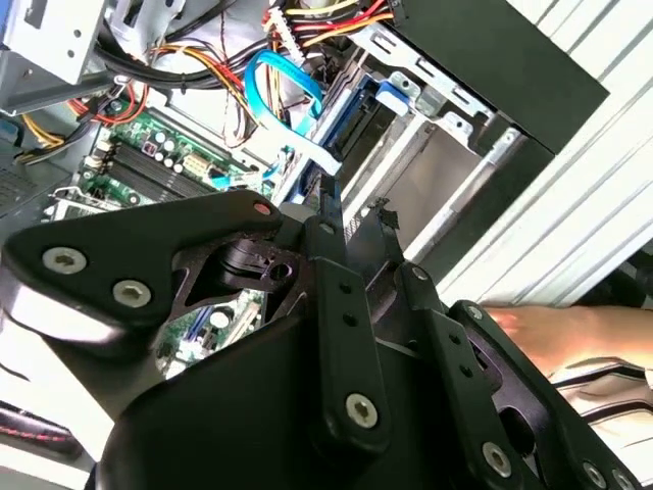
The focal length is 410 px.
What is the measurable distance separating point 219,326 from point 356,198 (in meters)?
0.29

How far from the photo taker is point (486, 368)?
10.9 centimetres

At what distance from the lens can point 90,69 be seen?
0.30m

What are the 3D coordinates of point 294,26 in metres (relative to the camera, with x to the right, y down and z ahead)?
(-0.014, -0.098, 0.180)

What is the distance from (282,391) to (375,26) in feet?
0.57

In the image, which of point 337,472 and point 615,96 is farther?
point 615,96

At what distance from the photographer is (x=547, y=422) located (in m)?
0.09

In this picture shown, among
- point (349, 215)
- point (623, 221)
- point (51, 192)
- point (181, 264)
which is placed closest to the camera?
point (181, 264)

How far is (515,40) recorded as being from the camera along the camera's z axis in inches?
7.26

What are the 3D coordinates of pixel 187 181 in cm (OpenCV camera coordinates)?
(-12.9, -5.8, 37.7)

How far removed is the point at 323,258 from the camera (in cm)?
9.9

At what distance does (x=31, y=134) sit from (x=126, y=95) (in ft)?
0.34

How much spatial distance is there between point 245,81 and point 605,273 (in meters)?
0.46

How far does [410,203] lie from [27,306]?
301mm

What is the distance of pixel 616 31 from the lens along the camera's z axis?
0.34 metres

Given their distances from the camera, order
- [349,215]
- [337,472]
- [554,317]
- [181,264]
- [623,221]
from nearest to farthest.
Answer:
1. [337,472]
2. [181,264]
3. [349,215]
4. [623,221]
5. [554,317]

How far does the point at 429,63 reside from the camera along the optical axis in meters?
0.19

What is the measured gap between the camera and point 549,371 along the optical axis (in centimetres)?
44.5

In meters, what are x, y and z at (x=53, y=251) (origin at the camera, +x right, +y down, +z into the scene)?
(-0.046, 0.001, 0.067)

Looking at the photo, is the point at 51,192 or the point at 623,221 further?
the point at 623,221

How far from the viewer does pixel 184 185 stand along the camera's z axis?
1.242 ft

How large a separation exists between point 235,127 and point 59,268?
12.78 inches
